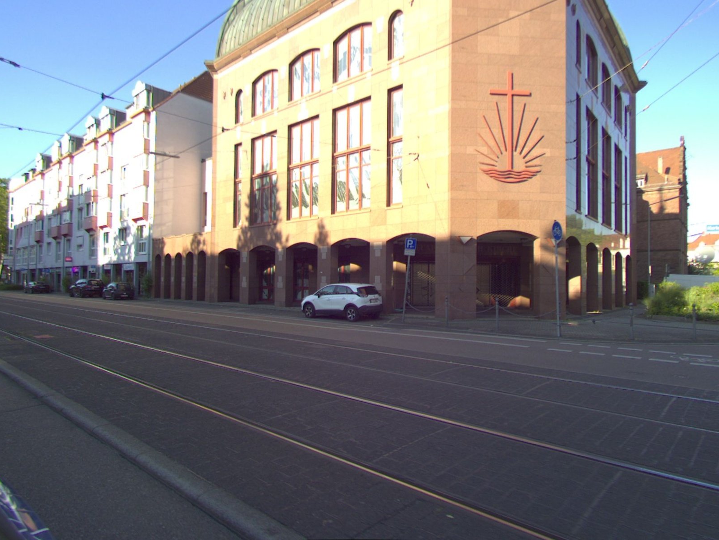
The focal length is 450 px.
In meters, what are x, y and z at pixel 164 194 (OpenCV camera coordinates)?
(-16.91, -6.39, 38.89)

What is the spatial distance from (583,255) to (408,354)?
13758 millimetres

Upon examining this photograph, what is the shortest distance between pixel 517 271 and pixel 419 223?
8.46m

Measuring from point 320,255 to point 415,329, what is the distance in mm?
7158

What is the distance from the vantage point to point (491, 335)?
1677 cm

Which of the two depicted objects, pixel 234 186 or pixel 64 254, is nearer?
pixel 234 186

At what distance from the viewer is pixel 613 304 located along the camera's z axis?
27.3 metres

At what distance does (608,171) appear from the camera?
1083 inches

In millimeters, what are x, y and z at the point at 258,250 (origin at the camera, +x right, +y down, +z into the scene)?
(-6193, -1167, 27463)

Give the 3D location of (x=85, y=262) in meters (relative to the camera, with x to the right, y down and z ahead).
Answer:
(-30.00, -0.83, 49.00)

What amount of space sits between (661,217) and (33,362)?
244ft

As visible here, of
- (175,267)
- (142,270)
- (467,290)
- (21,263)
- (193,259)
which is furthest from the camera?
(21,263)

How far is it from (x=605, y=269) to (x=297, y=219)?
1885 centimetres

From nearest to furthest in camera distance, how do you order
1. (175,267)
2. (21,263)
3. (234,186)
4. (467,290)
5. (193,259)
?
(467,290) → (234,186) → (193,259) → (175,267) → (21,263)

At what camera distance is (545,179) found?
18673 mm

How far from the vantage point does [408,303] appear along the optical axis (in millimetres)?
26221

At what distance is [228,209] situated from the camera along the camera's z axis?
2989cm

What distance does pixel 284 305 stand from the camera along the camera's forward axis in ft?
84.2

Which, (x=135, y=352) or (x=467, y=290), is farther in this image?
(x=467, y=290)

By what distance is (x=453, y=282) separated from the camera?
716 inches

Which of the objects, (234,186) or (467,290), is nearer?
(467,290)

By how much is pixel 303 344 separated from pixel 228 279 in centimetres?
2227

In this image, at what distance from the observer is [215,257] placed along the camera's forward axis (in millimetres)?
30754
